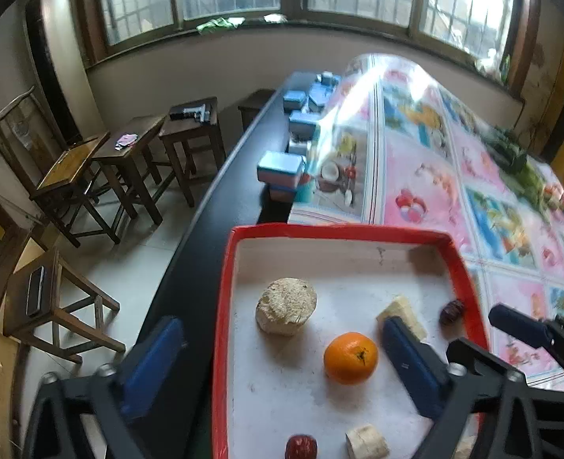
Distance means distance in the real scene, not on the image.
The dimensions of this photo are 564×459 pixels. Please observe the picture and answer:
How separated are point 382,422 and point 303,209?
7.61 inches

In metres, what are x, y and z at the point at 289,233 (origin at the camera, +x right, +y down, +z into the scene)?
(0.006, 0.003, 0.190)

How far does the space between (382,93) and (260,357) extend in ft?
1.264

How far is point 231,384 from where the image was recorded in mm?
139

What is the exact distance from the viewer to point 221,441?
100mm

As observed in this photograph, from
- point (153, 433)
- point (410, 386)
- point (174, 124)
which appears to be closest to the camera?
point (410, 386)

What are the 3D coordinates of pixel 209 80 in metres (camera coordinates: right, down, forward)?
(-0.405, -0.845, 1.142)

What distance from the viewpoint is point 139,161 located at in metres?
1.328

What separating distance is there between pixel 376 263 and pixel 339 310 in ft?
0.189

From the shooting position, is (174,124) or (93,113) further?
(93,113)

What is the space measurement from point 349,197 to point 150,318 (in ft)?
0.703

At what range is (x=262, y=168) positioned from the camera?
23.2cm

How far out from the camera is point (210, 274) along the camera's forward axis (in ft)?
0.654

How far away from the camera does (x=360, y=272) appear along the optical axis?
0.644 feet

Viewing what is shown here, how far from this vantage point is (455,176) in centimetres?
28.4

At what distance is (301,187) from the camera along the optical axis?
9.47 inches

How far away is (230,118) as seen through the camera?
1339 millimetres

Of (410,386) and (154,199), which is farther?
(154,199)

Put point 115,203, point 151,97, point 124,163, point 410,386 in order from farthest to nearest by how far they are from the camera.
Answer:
point 115,203, point 151,97, point 124,163, point 410,386

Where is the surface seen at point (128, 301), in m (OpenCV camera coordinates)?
(-0.721, 0.322, 0.936)

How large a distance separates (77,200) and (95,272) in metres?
0.414

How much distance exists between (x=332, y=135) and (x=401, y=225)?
131 millimetres

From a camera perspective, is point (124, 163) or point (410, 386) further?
point (124, 163)
